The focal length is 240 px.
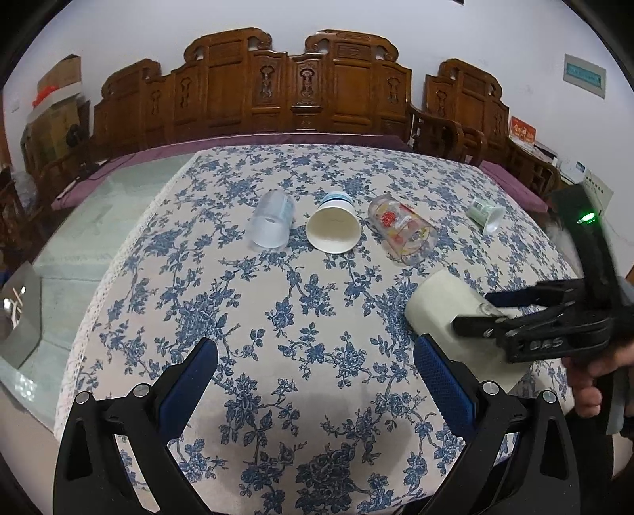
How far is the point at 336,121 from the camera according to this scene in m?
1.162

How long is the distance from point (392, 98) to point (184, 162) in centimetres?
116.0

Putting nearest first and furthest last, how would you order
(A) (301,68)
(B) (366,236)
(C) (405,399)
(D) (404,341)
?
(C) (405,399) < (D) (404,341) < (B) (366,236) < (A) (301,68)

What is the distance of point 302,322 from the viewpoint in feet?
0.839

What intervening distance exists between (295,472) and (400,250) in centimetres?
28.9

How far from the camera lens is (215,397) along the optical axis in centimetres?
18.9

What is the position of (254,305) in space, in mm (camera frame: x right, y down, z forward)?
(-71, 41, 265)

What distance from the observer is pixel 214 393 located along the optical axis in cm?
19.2

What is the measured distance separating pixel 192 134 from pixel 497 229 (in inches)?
59.17

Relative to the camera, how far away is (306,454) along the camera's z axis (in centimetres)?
16.1

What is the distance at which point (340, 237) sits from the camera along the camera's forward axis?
32.1 centimetres

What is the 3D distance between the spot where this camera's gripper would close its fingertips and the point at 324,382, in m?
0.106

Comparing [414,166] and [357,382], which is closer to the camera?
[357,382]

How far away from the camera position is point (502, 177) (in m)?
0.962

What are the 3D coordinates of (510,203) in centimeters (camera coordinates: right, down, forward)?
(58.4, -20.0, 54.1)

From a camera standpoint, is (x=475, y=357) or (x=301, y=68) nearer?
(x=475, y=357)

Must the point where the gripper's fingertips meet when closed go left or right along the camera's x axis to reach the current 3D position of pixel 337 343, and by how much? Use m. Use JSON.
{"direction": "right", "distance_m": 0.021}

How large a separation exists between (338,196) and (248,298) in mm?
188

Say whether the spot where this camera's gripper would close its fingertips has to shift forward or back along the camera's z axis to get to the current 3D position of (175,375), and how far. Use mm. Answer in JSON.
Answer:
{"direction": "back", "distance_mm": 57}

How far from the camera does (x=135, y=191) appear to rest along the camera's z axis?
18.57 inches

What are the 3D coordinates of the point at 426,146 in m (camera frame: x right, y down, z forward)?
(0.517, -0.579, 0.957)

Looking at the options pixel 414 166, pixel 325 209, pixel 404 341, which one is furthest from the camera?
pixel 414 166

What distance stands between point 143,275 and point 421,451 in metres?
0.395

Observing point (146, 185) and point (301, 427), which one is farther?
point (146, 185)

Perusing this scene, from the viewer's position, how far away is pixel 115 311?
23.8 cm

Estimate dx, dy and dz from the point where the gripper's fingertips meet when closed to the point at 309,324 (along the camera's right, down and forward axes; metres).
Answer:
(-0.008, 0.024, 0.124)

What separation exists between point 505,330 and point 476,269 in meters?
0.244
